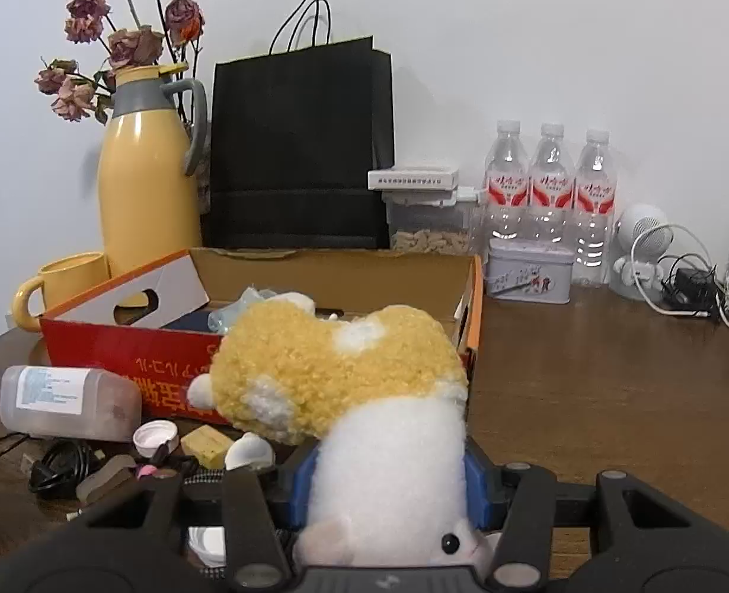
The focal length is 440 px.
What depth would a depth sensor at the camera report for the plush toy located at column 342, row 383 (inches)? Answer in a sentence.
The plush toy located at column 342, row 383 sits about 5.3 inches away.
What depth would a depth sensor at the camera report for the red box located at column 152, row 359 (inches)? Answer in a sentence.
The red box located at column 152, row 359 sits about 10.1 inches away.
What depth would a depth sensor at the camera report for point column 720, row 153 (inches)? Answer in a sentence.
Point column 720, row 153 sits about 19.0 inches away.
